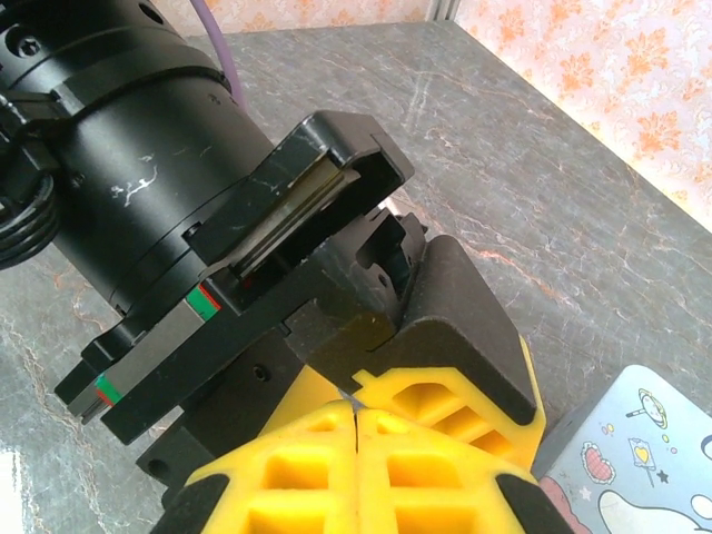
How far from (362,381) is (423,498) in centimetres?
2.6

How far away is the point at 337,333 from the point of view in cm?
7.5

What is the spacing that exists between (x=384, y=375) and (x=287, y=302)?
0.02 metres

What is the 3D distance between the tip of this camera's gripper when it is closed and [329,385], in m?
0.05

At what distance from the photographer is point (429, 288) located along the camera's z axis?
90 mm

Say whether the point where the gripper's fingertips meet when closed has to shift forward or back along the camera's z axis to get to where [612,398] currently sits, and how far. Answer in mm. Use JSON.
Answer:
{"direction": "forward", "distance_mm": 148}

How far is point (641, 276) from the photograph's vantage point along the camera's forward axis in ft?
1.37

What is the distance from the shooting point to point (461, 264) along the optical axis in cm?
11.2

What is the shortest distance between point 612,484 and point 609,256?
274mm

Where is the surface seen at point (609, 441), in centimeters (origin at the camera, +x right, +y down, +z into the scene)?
(13.0, 9.3, 22.5)

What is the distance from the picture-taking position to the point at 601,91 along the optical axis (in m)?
0.57

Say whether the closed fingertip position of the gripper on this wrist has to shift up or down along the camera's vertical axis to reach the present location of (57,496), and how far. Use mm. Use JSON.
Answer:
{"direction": "down", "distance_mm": 92}

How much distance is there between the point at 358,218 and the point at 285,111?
43.8 cm

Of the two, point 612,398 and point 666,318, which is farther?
point 666,318

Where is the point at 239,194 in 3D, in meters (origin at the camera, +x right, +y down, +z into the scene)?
(-0.020, -0.012, 0.072)

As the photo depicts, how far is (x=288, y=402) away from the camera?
0.423 ft

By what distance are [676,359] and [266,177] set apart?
414 mm

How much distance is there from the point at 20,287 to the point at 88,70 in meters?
0.29

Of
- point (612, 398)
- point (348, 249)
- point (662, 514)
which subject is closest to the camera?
point (348, 249)

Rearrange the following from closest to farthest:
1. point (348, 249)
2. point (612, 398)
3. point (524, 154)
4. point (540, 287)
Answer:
point (348, 249) → point (612, 398) → point (540, 287) → point (524, 154)

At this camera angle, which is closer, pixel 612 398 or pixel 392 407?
pixel 392 407

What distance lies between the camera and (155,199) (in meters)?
0.09

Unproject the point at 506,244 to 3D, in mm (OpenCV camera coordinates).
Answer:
(139, -18, 414)

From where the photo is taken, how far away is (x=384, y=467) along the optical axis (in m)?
0.07

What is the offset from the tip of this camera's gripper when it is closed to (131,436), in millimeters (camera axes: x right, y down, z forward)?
(-51, 4, 3)

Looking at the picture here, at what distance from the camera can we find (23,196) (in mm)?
88

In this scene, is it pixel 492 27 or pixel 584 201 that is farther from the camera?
pixel 492 27
